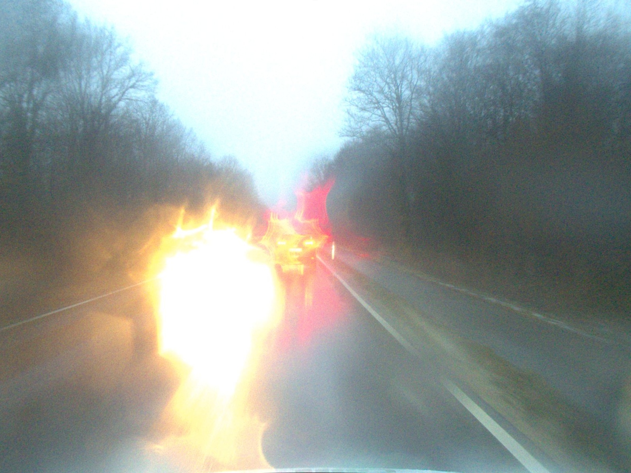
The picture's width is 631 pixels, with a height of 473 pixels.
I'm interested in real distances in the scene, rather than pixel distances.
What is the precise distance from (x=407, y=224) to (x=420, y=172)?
6.11 metres

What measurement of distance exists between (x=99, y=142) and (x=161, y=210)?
2466 centimetres

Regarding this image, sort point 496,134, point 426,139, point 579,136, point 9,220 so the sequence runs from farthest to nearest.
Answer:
1. point 426,139
2. point 9,220
3. point 496,134
4. point 579,136

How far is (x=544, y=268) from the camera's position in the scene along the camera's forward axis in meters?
21.8

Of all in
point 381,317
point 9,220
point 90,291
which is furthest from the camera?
point 9,220

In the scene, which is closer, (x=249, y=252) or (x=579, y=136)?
(x=579, y=136)

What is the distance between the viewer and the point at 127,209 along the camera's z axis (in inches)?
1566

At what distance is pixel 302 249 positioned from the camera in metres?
25.4

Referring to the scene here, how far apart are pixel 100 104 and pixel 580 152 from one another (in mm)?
21297

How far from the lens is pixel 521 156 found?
29.3 metres

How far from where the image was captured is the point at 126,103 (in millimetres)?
42676

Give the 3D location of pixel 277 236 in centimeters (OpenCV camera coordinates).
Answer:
(-153, -1, 2533)

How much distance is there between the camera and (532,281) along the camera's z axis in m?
25.5

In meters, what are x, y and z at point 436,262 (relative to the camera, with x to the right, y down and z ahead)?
(8.10, 1.68, 42.65)

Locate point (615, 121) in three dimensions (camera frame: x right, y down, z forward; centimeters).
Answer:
(934, -342, 1987)

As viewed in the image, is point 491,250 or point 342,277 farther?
point 491,250

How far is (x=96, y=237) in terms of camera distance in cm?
3214

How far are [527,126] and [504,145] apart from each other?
4.48 feet

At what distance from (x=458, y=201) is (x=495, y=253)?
7.13 metres

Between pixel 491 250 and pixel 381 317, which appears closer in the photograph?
pixel 381 317

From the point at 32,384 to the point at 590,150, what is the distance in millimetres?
17838

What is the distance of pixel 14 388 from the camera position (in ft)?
21.2

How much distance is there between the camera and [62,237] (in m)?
29.9
